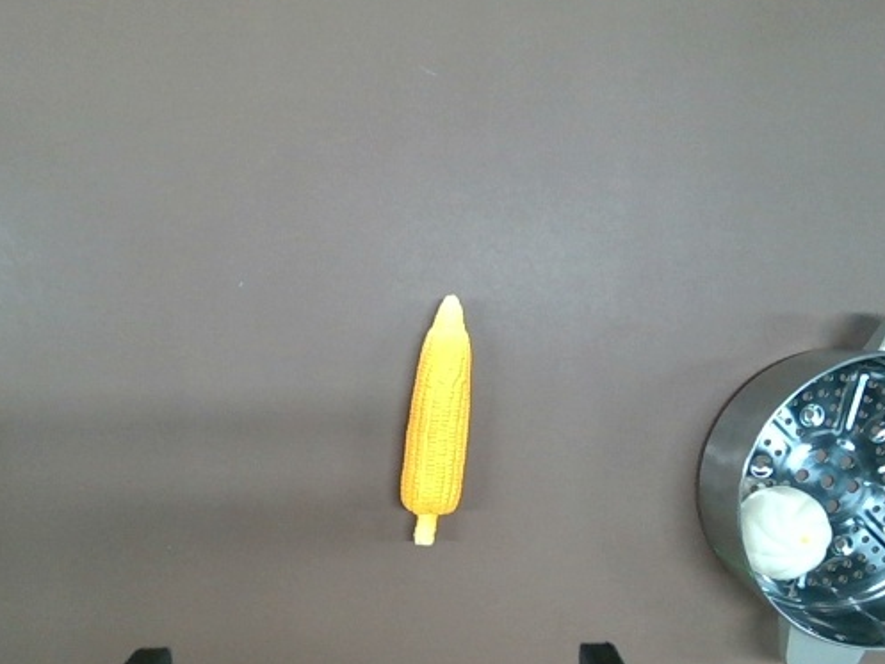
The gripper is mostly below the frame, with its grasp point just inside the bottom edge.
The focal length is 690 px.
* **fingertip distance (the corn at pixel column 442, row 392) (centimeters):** 39
